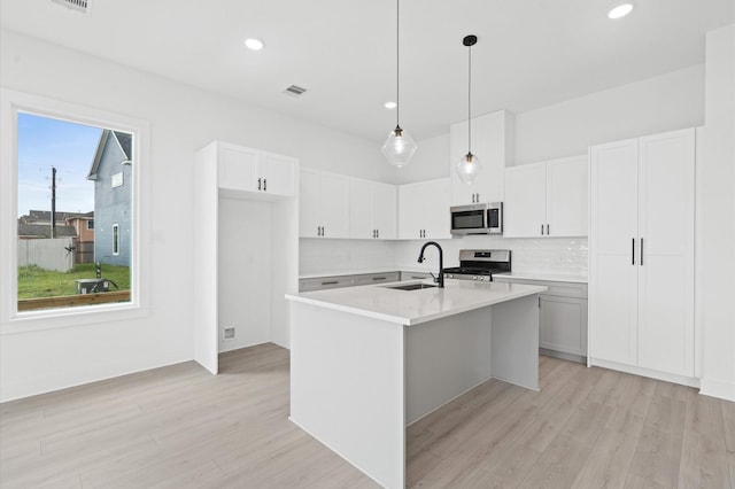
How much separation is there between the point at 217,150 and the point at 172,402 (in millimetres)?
2270

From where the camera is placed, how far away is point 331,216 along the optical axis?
4.78m

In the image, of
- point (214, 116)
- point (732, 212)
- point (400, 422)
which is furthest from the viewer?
point (214, 116)

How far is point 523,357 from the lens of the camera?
123 inches

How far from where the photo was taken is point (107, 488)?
1837mm

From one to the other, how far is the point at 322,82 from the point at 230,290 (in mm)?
2617

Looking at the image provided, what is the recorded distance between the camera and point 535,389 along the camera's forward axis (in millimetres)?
3041

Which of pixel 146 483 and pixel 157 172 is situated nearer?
pixel 146 483

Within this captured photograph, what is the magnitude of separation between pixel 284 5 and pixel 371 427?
9.41ft

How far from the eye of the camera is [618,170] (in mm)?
3455

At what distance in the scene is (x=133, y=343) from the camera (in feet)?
11.4

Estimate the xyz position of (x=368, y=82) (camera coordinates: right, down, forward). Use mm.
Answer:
(6, -1738, 3807)

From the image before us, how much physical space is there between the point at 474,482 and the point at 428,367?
2.76ft

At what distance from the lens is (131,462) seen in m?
2.07

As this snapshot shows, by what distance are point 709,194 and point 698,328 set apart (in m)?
1.14

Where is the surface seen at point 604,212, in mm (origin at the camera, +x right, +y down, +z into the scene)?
(2359, -314, 3541)

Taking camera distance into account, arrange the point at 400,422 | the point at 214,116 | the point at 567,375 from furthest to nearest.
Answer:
1. the point at 214,116
2. the point at 567,375
3. the point at 400,422

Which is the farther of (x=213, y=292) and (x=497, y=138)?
(x=497, y=138)

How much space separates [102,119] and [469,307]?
3613 millimetres

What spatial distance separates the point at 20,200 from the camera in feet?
9.87

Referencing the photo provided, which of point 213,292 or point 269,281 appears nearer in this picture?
point 213,292

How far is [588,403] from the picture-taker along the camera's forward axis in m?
2.79

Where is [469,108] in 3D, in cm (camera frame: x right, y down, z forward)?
(129, -173, 453)
